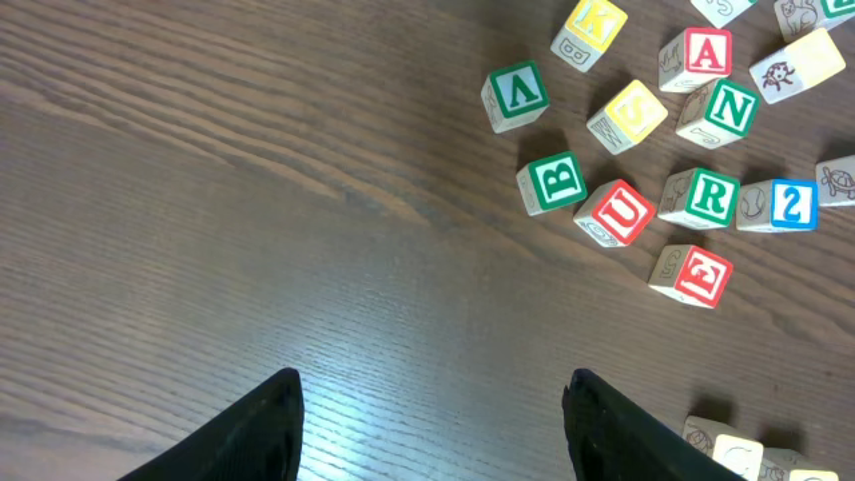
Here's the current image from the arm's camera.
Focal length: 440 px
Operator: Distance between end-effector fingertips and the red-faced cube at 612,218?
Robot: about 8.0 in
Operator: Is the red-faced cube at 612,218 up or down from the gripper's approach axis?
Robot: down
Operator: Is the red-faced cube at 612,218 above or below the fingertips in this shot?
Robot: above
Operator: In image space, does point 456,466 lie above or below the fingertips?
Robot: below
